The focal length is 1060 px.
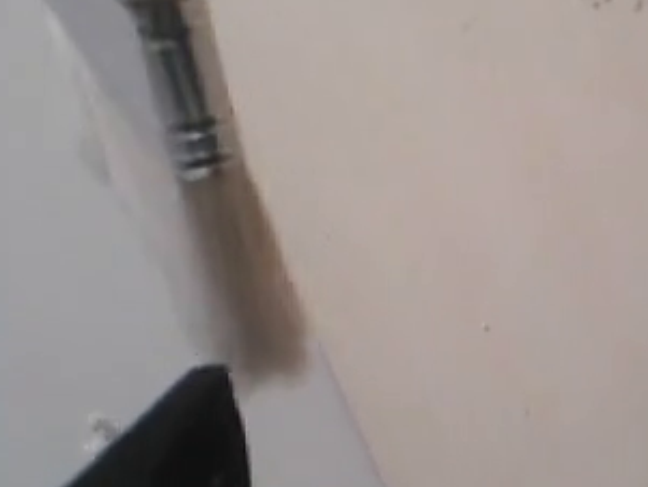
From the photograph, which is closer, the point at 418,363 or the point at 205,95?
the point at 205,95

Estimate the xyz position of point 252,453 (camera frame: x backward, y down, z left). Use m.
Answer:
(-0.604, 0.114, 0.038)

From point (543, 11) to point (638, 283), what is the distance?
0.091m

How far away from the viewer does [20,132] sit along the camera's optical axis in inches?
22.56

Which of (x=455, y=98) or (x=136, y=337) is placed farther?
(x=136, y=337)

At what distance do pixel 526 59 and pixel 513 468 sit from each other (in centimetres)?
20.5

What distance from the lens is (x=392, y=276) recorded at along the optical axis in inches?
19.23

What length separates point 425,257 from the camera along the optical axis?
17.81 inches

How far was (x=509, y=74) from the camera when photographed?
1.125ft

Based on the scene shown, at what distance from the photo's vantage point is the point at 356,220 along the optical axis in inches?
19.61

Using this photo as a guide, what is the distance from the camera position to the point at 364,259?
507 millimetres

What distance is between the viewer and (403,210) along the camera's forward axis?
1.483 feet

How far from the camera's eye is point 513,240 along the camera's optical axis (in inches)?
15.13

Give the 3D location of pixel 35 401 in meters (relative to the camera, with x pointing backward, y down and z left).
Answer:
(-0.558, 0.077, 0.141)

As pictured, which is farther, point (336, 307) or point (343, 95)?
point (336, 307)

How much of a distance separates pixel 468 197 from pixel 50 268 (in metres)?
0.259

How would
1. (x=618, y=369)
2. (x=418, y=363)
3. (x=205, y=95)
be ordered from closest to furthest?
(x=205, y=95)
(x=618, y=369)
(x=418, y=363)

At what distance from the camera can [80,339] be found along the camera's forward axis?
572mm

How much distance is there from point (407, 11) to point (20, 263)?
0.897 ft

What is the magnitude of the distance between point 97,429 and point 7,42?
0.207 m

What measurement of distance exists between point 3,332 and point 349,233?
0.593 feet

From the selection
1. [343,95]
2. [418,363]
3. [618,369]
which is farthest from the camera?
[418,363]

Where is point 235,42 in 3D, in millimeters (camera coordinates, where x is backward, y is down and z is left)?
(-536, -101, 44)
